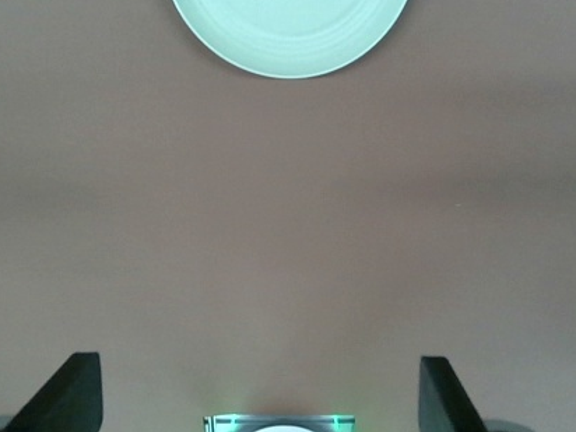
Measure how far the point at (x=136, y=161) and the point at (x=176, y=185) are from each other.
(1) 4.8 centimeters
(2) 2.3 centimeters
1

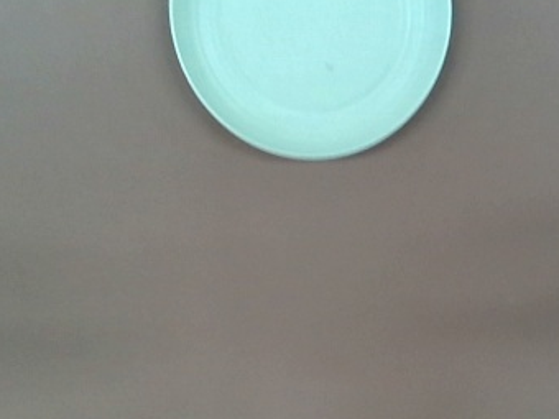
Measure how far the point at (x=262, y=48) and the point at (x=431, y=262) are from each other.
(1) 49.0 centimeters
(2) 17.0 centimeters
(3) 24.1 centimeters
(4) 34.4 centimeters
3

